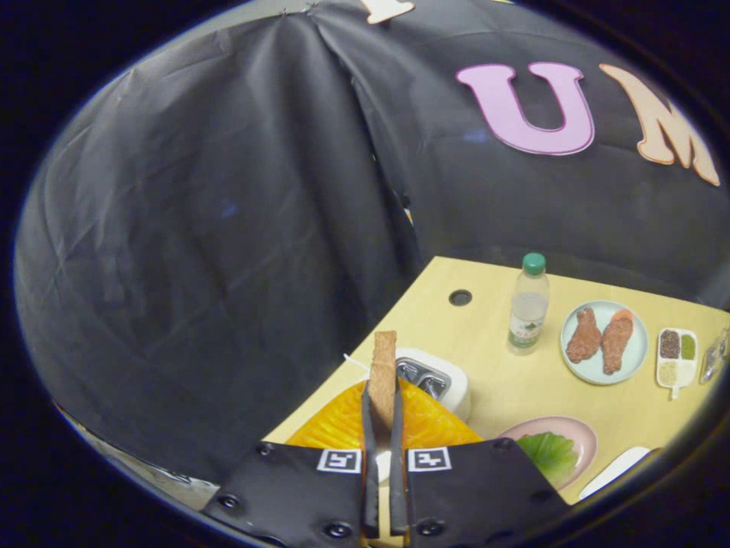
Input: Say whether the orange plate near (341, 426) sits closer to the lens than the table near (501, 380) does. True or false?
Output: true
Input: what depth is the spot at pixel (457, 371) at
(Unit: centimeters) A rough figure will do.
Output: About 24 cm from the camera.
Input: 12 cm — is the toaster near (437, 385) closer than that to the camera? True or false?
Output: false
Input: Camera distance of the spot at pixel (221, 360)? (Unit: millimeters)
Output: 535 mm.
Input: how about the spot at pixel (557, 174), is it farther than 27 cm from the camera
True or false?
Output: true
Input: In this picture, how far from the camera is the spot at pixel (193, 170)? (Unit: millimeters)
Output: The depth is 430 mm.
